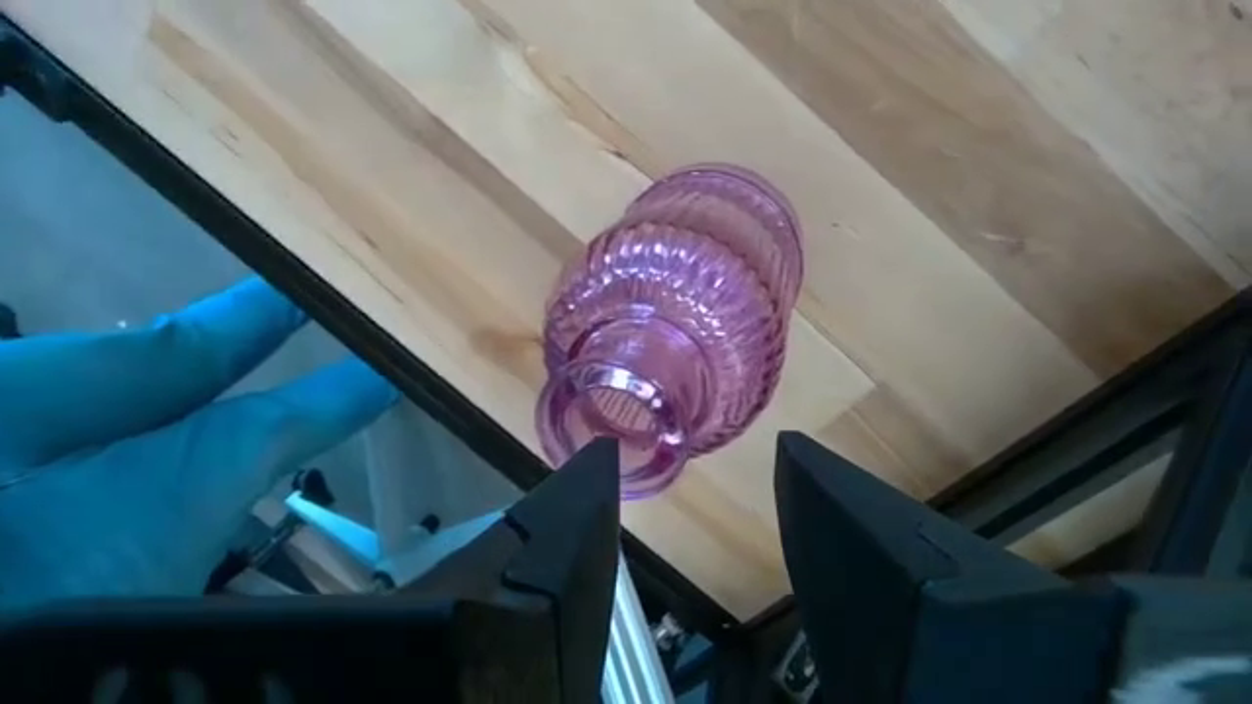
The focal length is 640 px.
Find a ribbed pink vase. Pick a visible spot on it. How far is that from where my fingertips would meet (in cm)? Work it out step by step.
Where the fingertips would meet: pixel (699, 461), depth ≈ 10.9 cm
Ribbed pink vase: pixel (671, 302), depth ≈ 13.7 cm
Forward = object depth - fingertip depth = 13.7 - 10.9 = 2.8 cm
Right of the fingertips ≈ -0.3 cm
Down from the fingertips ≈ -2.9 cm
Distance = √(forward² + right² + down²) = √(2.8² + (-0.3)² + (-2.9)²) = 4.0 cm
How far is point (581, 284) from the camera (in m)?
0.15
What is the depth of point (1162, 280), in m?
0.20
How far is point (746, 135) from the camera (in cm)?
21.3
